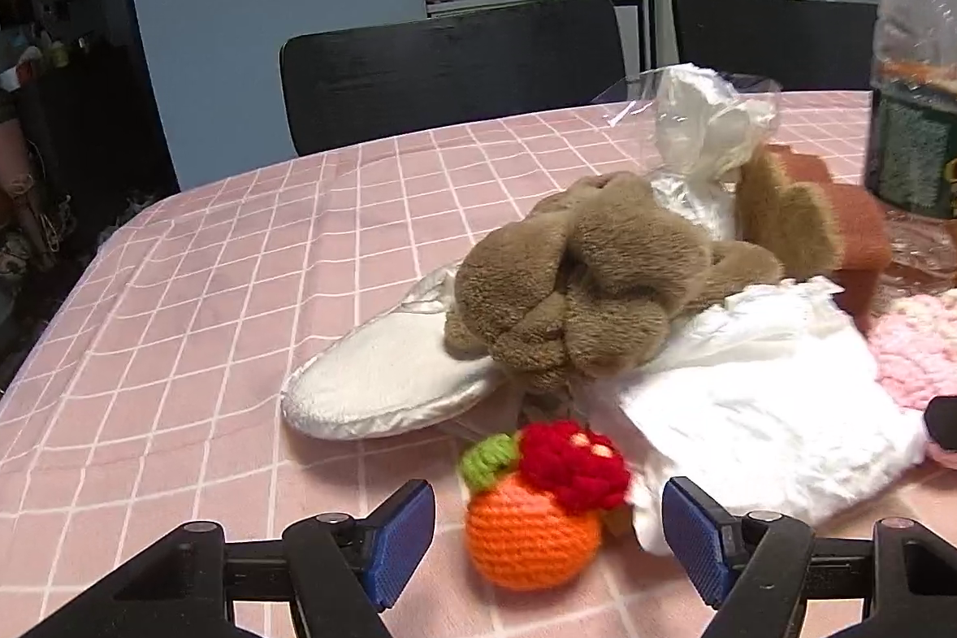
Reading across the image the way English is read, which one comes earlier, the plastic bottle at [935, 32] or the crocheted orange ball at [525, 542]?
the crocheted orange ball
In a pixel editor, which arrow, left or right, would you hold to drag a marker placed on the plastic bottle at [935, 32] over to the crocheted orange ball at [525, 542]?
left
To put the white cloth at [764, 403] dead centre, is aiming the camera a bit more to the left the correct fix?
no
